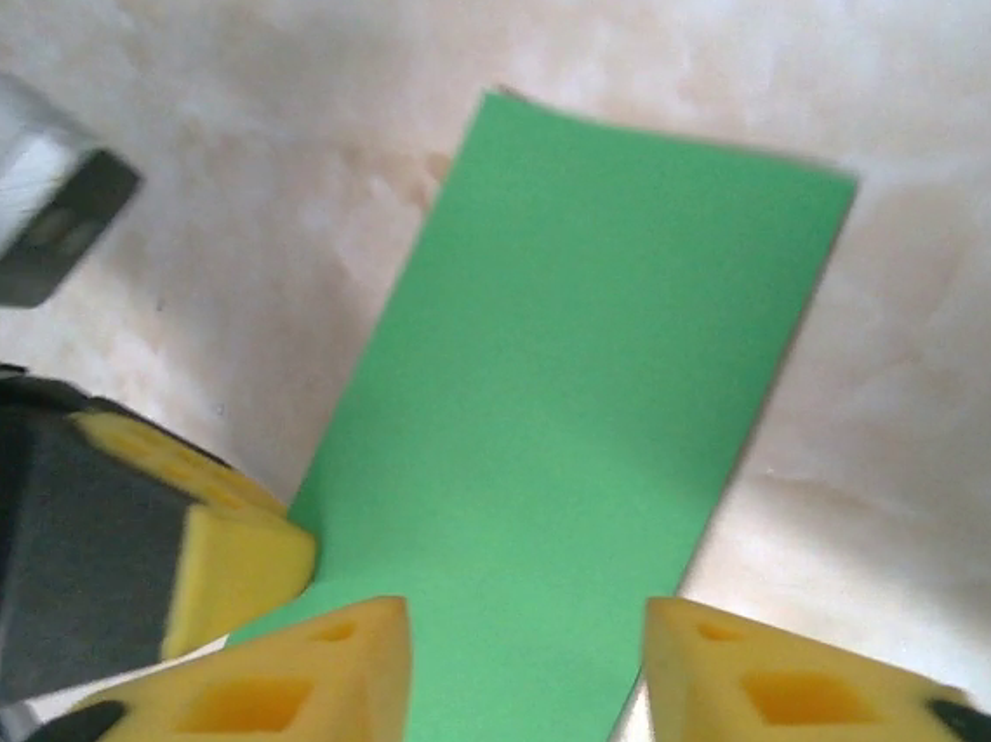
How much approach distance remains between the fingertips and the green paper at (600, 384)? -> approximately 77 millimetres
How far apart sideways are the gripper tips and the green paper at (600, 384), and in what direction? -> right: 18 millimetres
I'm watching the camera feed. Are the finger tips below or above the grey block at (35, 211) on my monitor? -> below
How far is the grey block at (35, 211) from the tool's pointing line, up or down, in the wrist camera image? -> up: 43 millimetres
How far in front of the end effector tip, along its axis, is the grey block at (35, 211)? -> approximately 70 millimetres
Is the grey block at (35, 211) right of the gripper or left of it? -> left
